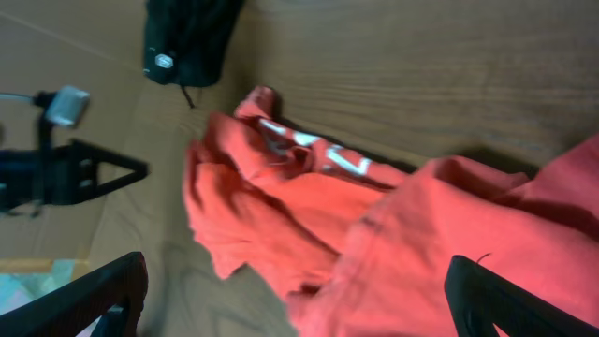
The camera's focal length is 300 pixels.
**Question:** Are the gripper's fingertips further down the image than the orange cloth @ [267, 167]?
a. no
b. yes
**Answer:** b

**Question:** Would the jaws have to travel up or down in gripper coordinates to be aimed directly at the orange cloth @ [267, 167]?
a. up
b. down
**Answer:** b

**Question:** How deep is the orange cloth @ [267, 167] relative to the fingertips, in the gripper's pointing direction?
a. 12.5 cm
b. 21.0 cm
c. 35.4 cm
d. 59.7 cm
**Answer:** b

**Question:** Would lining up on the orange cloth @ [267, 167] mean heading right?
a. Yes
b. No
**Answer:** b

